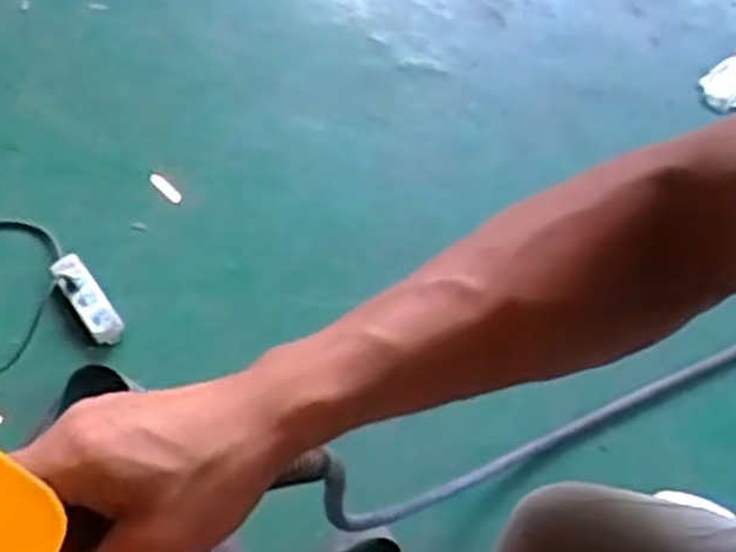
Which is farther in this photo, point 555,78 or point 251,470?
point 555,78

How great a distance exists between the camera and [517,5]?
1933 mm

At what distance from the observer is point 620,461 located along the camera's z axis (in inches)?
56.63

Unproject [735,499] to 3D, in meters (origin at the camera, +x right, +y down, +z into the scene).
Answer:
(0.587, 0.357, 1.458)

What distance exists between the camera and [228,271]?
5.284 feet

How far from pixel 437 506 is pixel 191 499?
1037 millimetres

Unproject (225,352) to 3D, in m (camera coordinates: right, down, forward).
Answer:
(-0.245, 0.132, 1.577)

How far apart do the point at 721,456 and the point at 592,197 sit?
1.152 meters

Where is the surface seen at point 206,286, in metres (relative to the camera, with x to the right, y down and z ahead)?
(-0.280, 0.017, 1.590)

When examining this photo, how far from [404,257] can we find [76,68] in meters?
0.756

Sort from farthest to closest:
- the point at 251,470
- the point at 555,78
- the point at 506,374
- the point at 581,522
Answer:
1. the point at 555,78
2. the point at 581,522
3. the point at 506,374
4. the point at 251,470

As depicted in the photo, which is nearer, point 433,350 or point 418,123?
point 433,350

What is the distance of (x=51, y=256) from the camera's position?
168.5cm

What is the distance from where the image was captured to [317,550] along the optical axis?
1345 mm

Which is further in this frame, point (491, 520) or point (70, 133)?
point (70, 133)

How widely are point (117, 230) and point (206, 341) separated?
27.4 centimetres

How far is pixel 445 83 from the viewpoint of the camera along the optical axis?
1.822 metres

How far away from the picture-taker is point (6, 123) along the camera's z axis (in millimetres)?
1752

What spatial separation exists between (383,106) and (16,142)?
0.707 meters

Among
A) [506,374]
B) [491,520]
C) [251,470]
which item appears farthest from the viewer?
[491,520]

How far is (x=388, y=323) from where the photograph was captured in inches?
15.90

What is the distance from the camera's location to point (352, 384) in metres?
0.386

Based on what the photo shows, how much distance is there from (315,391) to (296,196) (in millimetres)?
1326
